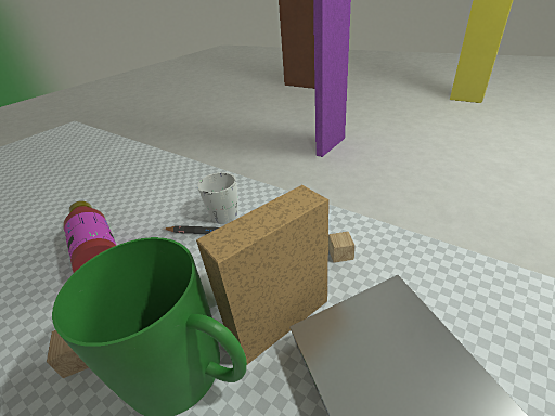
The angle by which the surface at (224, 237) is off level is 0 degrees.
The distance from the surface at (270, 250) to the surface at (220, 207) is 20.7 cm.
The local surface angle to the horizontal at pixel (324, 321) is 8 degrees.
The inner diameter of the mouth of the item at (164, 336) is 8.9 cm.
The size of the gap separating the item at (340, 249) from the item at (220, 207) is 13.8 cm.
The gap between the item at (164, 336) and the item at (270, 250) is 0.5 cm.
